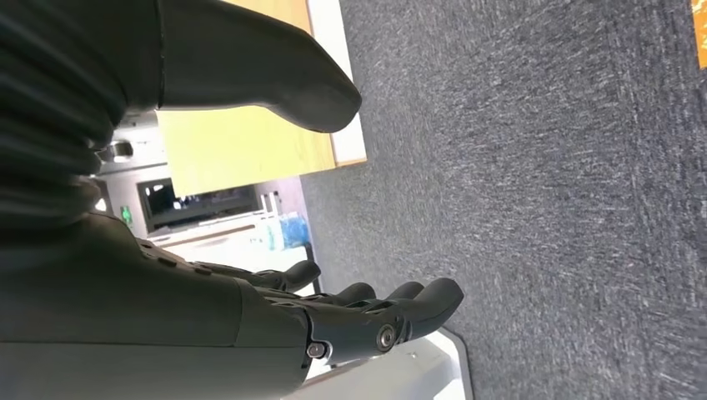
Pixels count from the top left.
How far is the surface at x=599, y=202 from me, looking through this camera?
~0.717 m
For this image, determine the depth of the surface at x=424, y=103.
~1.224 m
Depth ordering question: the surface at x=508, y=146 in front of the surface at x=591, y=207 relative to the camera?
nope
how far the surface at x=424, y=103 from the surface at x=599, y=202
~0.660 m
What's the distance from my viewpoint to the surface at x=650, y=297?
~0.662 m
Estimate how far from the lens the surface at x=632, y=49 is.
~0.612 m
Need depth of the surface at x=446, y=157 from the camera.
~1.170 m
